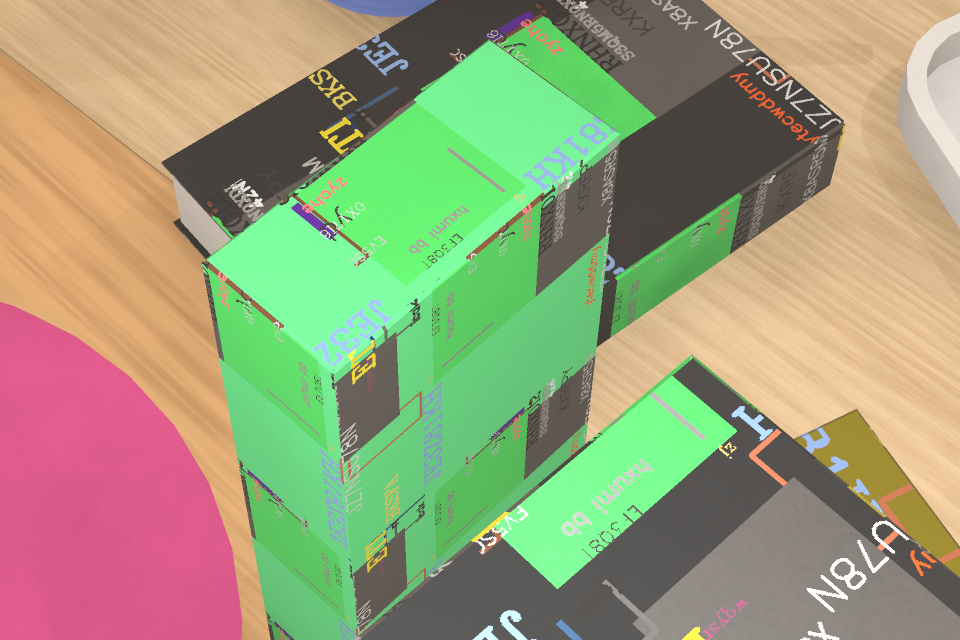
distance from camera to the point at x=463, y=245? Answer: Looks like 38.8 cm.
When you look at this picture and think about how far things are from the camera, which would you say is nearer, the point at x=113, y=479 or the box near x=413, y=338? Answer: Closer: the box near x=413, y=338
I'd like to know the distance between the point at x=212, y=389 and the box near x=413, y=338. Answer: It comes to 20.5 cm.
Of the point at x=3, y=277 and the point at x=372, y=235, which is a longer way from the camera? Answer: The point at x=3, y=277 is more distant.
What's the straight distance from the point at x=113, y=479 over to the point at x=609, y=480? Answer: Roughly 33.5 cm.
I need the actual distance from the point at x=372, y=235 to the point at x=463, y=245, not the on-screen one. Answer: They're about 1.8 cm apart.
